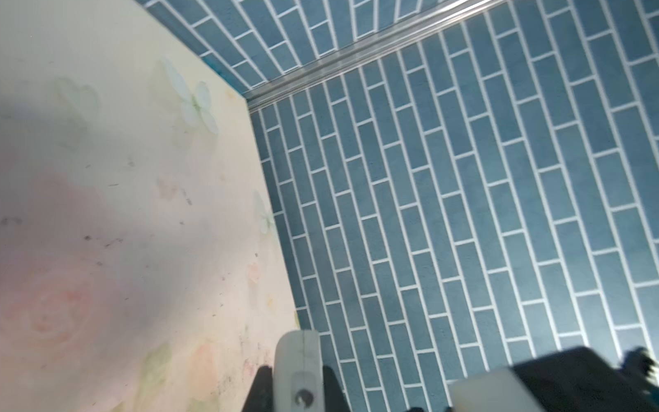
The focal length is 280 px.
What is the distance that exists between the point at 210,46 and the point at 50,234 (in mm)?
412

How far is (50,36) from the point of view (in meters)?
0.197

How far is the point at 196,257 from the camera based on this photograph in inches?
11.81

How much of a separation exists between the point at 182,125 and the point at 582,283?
70.8 cm

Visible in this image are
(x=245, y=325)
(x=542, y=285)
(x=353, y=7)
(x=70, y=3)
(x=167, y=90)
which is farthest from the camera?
(x=542, y=285)

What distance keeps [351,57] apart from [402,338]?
567mm

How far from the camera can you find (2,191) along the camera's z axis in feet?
0.462

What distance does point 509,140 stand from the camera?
0.579 metres

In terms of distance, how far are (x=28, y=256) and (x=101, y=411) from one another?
0.107 m

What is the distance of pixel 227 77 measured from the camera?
0.565m

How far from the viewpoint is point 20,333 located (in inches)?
5.18

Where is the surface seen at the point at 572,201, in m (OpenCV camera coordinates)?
(0.427, -0.006, 0.559)

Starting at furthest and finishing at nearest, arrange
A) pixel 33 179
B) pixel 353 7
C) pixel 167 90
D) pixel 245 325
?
pixel 353 7
pixel 245 325
pixel 167 90
pixel 33 179

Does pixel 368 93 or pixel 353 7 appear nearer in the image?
pixel 353 7

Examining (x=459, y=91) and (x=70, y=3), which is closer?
(x=70, y=3)

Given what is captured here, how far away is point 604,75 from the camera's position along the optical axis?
560 mm

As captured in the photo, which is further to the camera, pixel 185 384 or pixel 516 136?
pixel 516 136

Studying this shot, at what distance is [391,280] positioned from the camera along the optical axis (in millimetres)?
607

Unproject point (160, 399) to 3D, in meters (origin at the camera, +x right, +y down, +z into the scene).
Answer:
(-0.141, 0.151, 0.207)

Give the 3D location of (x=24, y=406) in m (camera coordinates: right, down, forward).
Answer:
(-0.167, 0.102, 0.125)

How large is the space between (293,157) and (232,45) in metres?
0.250

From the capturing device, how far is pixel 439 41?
605mm

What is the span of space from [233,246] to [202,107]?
201mm
